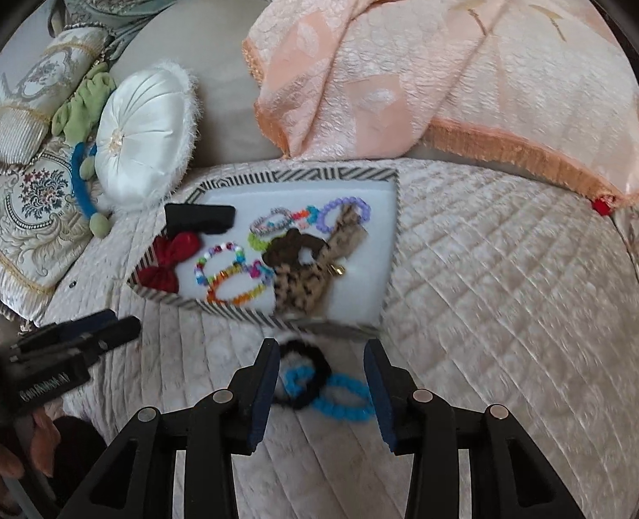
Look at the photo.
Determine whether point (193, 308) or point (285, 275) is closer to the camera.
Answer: Point (285, 275).
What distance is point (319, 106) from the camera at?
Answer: About 40.5 cm.
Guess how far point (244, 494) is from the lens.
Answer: About 13.4 cm.
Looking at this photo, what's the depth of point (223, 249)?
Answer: About 32.9 cm.
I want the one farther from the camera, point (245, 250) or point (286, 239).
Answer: Point (245, 250).
